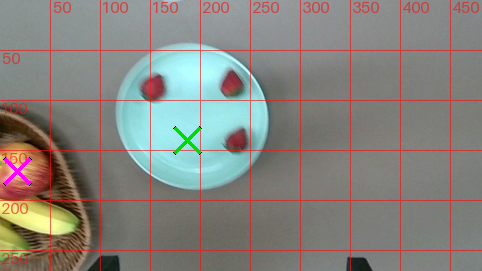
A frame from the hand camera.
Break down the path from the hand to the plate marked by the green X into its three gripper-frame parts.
9.0 cm left, 0.0 cm up and 37.2 cm forward

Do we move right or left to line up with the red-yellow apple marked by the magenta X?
left

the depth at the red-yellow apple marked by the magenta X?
47.8 cm

